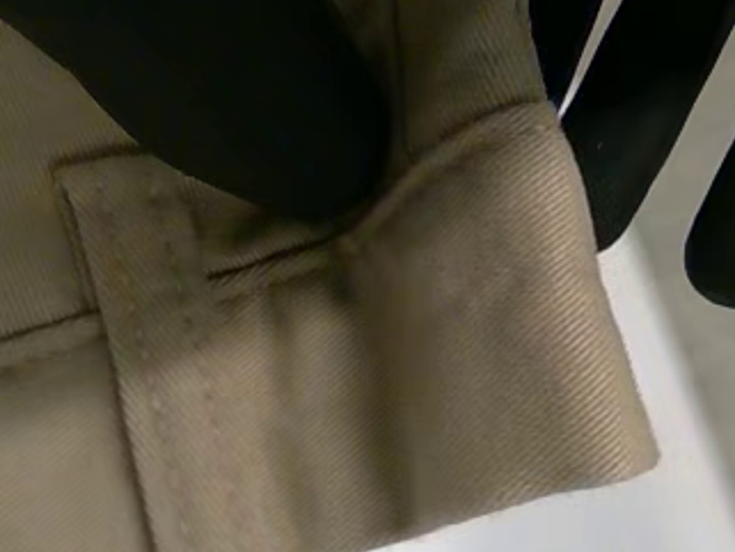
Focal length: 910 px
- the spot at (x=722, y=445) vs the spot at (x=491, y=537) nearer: The spot at (x=491, y=537).
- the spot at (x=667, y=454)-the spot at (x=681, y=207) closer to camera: The spot at (x=667, y=454).
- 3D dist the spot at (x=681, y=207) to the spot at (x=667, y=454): 19.0cm.
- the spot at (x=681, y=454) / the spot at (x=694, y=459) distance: 2.7cm.
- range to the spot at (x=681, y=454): 56.7cm.
